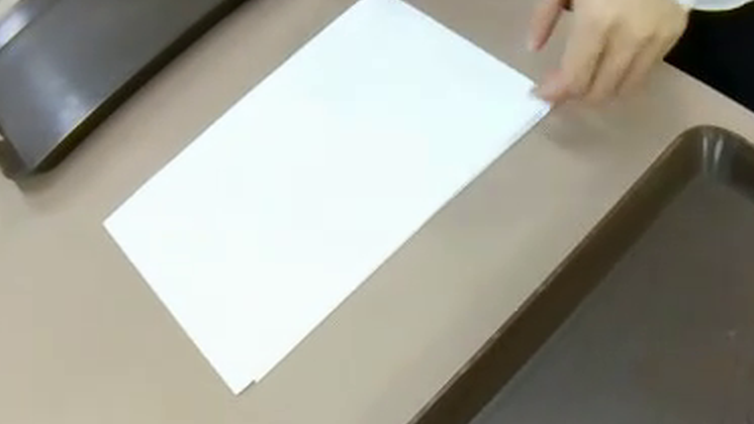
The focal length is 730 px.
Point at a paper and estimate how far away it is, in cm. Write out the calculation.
Position in the image: (324, 170)
Edge pixels: (170, 311), (469, 42)
Apparent size = √((469 − 170)² + (311 − 42)²) = 402 px
Physical size ≈ 31.5 cm
Depth = focal length × physical size / apparent size = 730 × 31.5 / 402 = 57.2 cm
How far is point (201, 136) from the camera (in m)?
0.59
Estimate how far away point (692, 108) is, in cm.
49.9
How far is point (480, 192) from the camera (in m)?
0.50
